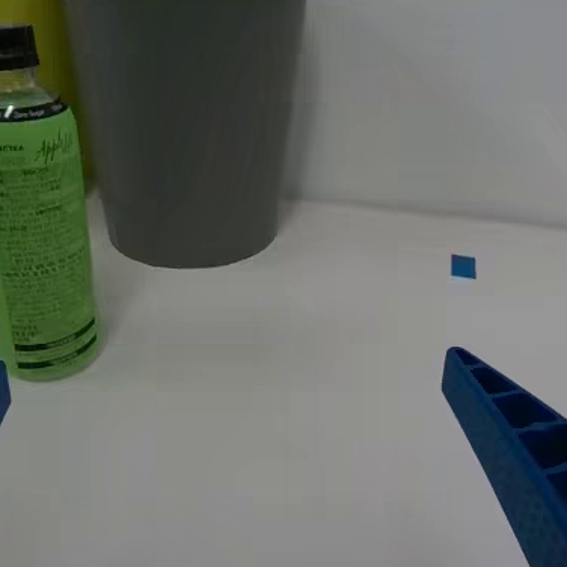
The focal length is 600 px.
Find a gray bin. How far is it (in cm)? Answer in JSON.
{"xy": [187, 113], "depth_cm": 42.9}
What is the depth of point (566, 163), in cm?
54.2
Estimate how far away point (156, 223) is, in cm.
47.5
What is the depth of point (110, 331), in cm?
41.0
